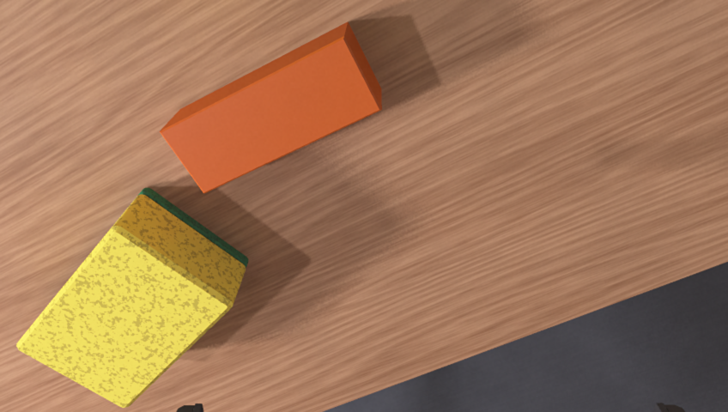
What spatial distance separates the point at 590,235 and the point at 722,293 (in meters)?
0.505

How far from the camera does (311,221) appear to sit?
0.271m

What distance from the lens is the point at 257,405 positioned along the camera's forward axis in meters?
0.335

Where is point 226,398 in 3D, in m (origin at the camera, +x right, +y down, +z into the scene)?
(-0.082, 0.115, 0.332)

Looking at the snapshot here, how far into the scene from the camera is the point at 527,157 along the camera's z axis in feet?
0.826

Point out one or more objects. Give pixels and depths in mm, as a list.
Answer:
- sponge [137, 301]: 249 mm
- block [275, 109]: 214 mm

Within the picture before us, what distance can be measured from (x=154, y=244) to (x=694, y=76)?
9.40 inches

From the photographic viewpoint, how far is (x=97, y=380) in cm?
27.4

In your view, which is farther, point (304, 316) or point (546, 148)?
point (304, 316)

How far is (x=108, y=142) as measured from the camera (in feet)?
0.830

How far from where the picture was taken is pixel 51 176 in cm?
26.2

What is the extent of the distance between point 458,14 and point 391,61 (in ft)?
0.106

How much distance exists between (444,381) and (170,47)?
0.644 meters

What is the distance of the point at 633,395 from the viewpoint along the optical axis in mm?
611

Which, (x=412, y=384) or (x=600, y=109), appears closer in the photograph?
(x=600, y=109)

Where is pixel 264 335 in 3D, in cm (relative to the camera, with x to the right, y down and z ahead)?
(-5.5, 7.1, 30.7)

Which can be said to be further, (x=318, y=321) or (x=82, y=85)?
(x=318, y=321)

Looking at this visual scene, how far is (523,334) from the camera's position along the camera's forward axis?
0.992ft
